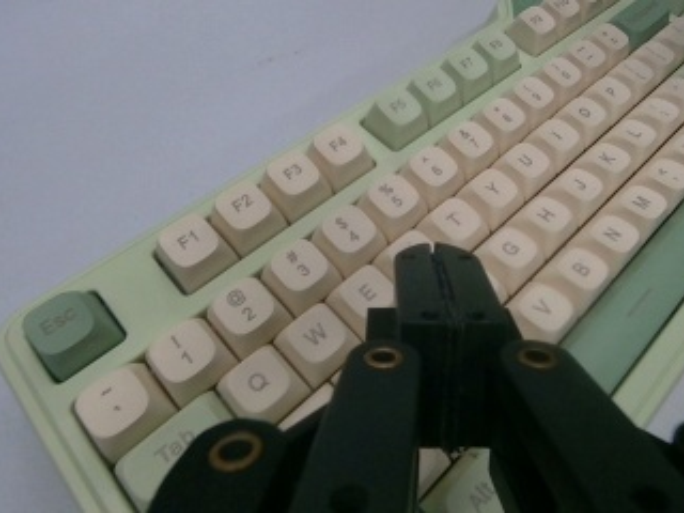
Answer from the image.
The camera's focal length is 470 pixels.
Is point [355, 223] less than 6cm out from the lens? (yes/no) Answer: No.
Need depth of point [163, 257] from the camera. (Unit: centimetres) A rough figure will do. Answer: 14cm.
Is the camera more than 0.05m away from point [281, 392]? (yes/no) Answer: Yes.
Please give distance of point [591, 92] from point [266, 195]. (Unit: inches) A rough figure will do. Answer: 5in.
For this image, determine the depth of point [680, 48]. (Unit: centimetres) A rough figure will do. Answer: 19cm.
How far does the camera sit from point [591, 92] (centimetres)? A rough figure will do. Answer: 18cm.
